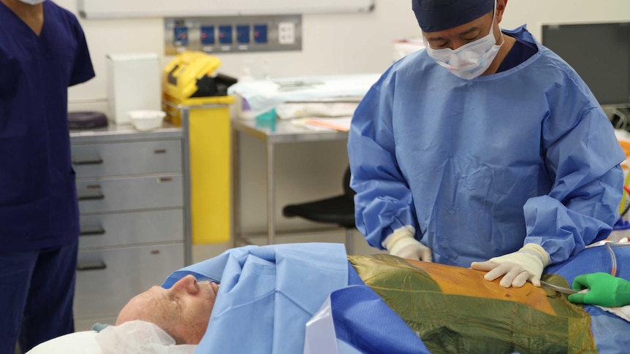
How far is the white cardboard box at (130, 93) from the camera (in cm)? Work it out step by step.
Edges: (128, 53), (128, 124)
True size ≈ 28.8 cm
Size in the image = 124 - 53 = 71 px
Focal length ≈ 780 px
Depth = focal length · true size / size in the image = 780 · 28.8 / 71 = 316.4 cm
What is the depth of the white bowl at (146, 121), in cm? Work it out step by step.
Edges: (127, 114), (165, 114)
True size ≈ 15.0 cm
Size in the image = 165 - 127 = 38 px
Depth = focal length · true size / size in the image = 780 · 15.0 / 38 = 307.9 cm
